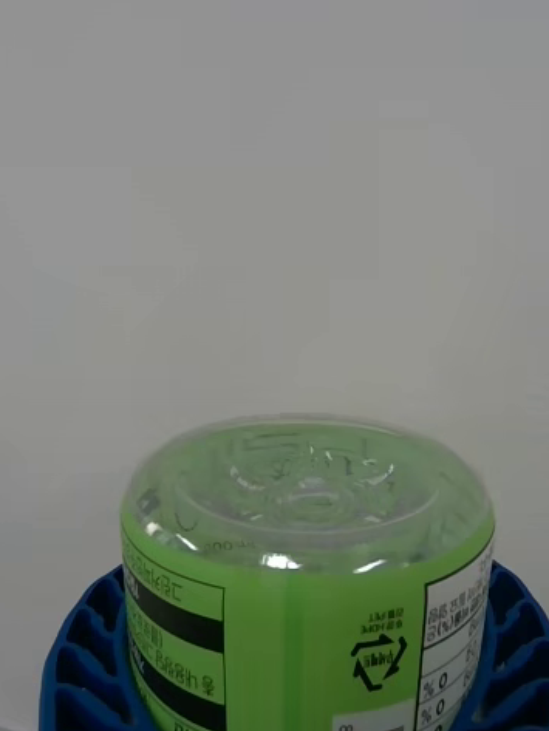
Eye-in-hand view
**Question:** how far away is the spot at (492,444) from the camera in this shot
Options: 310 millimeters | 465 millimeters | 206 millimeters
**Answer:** 206 millimeters

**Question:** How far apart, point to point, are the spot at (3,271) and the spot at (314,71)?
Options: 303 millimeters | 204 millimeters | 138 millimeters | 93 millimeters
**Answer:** 138 millimeters

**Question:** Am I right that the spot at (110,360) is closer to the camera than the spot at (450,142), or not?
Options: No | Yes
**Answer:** No

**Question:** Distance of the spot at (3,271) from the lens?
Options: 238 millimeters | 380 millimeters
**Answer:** 238 millimeters

